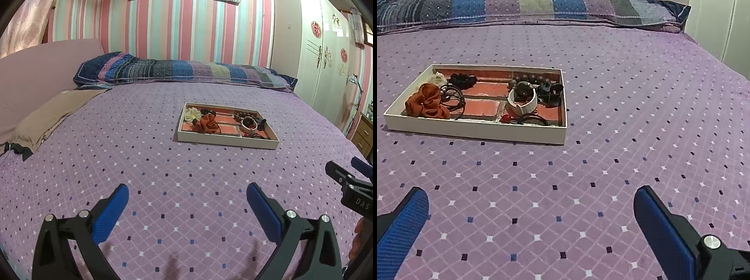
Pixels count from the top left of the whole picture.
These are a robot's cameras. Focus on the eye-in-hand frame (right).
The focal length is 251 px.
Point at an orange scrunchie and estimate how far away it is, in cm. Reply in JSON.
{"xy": [426, 101], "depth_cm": 40.5}
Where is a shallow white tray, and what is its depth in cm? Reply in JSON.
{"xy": [472, 133], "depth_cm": 40.6}
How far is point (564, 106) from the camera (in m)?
0.447
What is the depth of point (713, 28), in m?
1.168
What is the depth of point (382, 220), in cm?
7.8
